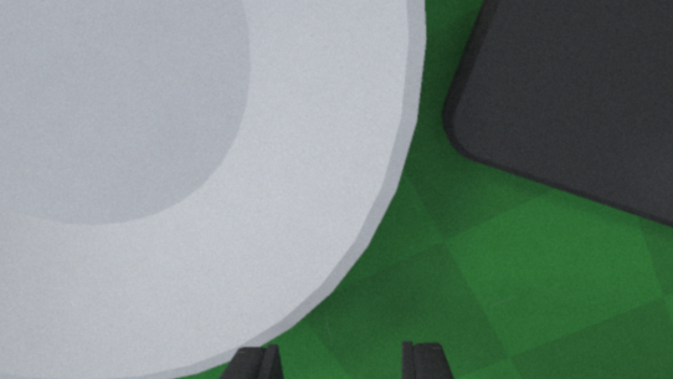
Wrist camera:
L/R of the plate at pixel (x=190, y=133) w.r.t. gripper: left
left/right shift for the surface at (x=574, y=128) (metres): right 0.053
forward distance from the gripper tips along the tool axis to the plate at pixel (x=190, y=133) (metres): 0.031
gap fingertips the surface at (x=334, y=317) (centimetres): 3.7
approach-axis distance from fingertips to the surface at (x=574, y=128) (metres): 0.026
